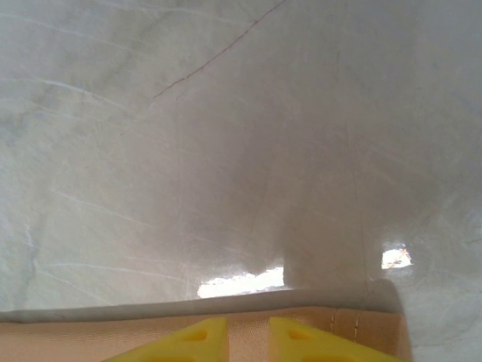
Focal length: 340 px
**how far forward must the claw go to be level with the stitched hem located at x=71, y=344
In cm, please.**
2.7 centimetres

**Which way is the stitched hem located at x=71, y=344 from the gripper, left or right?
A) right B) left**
B

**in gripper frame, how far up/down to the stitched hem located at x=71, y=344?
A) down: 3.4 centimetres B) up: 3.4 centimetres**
A

